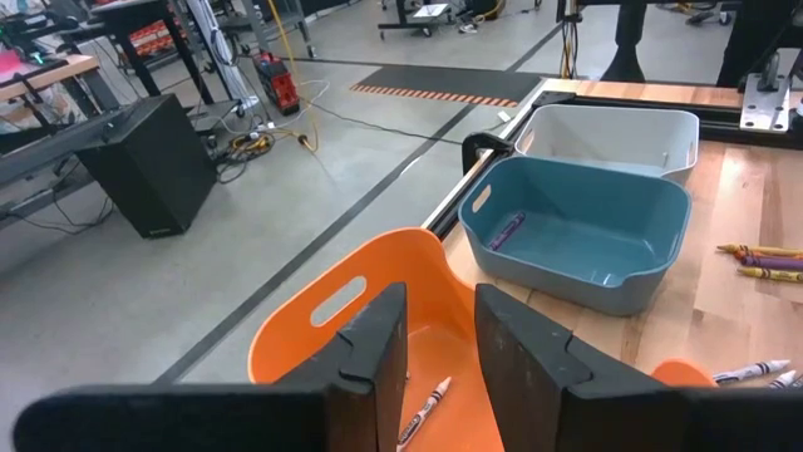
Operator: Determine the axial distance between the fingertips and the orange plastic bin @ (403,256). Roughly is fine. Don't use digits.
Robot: Twenty-five centimetres
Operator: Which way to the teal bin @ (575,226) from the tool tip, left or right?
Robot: Right
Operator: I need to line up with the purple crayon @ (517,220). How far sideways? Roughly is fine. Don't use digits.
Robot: Right: thirteen centimetres
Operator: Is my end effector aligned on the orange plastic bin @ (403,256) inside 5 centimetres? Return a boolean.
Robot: False
